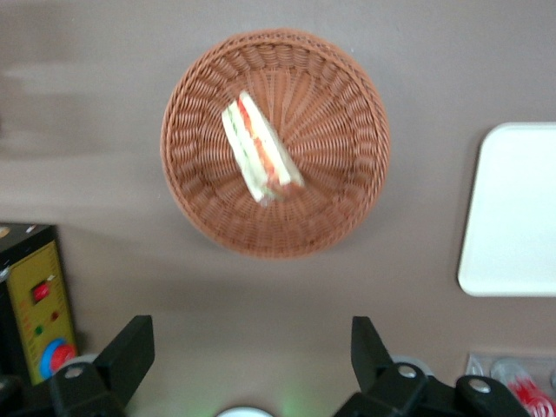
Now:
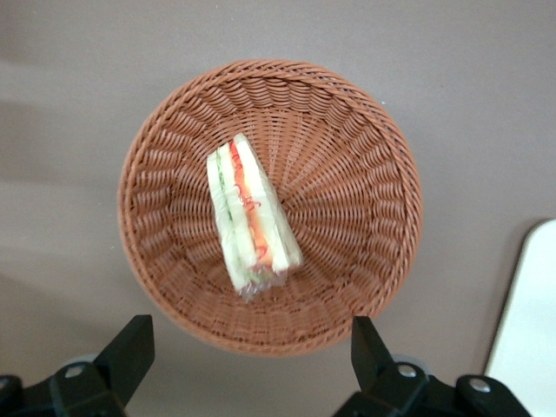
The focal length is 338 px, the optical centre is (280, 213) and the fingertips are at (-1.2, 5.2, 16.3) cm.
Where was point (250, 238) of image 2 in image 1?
[261, 165]
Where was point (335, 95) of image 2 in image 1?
[311, 51]
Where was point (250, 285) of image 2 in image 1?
[267, 202]
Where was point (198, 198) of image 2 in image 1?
[219, 148]
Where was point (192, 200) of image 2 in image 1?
[214, 149]
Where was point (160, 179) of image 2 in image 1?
[188, 136]
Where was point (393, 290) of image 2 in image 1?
[374, 197]
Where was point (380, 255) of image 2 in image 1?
[363, 173]
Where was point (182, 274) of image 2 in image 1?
[215, 208]
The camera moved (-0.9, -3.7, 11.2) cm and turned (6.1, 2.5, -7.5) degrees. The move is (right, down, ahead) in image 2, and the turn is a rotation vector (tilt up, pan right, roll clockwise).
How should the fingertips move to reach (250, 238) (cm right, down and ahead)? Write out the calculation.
Match in image 1: (261, 165)
Lens distortion: small
With the camera's turn undone = (261, 165) rotated by (-6.1, -2.5, 7.5) degrees = (250, 198)
Disparity in y = 198 - 238 = -40 px
Pixels from centre = 198 - 213 = -15 px
Depth = (focal length * move down - pixels from centre * move ahead) / disparity = (338 * (-3.7) - (-15) * 11.2) / (-40) = (-1250.6 - (-168)) / (-40) = -1082.6 / (-40) = 27.1 cm
Right of the camera = (x - centre x) * depth / focal length = (250 - 280) * 27.1 / 338 = -2.4 cm
Down from the camera = (y - centre y) * depth / focal length = (238 - 213) * 27.1 / 338 = 2.0 cm
Offset = (right, down, depth) - fingertips = (-2.4, 2.0, 27.1) - (-1.2, 5.2, 16.3) = (-1.2, -3.2, 10.8) cm
Would closing now pinch that exact spot? no
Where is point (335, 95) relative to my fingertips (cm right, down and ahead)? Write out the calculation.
Match in image 1: (311, 51)
Lens distortion: small
With the camera's turn undone = (311, 51) rotated by (-6.1, -2.5, 7.5) degrees = (313, 98)
Disparity in x = 313 - 335 = -22 px
Pixels from centre = 313 - 280 = 33 px
Depth = (focal length * move right - pixels from centre * move ahead) / disparity = (338 * (-0.9) - 33 * 11.2) / (-22) = (-304.2 - 369.6) / (-22) = -673.8 / (-22) = 30.6 cm
Right of the camera = (x - centre x) * depth / focal length = (335 - 280) * 30.6 / 338 = 5.0 cm
Down from the camera = (y - centre y) * depth / focal length = (95 - 213) * 30.6 / 338 = -10.7 cm
Offset = (right, down, depth) - fingertips = (5.0, -10.7, 30.6) - (-1.2, 5.2, 16.3) = (6.2, -15.9, 14.3) cm
Would closing now pinch that exact spot? no
